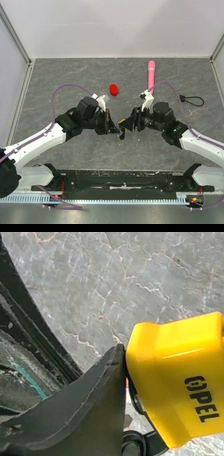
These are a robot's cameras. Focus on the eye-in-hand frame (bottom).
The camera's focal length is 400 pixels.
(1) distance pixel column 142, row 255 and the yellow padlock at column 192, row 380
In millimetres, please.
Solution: 265 mm
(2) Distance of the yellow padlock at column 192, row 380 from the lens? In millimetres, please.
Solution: 137 mm
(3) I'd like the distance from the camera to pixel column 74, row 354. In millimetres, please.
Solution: 439 mm
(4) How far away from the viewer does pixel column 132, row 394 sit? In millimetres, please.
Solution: 148 mm
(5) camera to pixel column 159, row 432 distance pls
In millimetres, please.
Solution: 152 mm
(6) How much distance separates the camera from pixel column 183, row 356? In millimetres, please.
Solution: 133 mm
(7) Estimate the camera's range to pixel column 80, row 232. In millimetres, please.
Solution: 464 mm
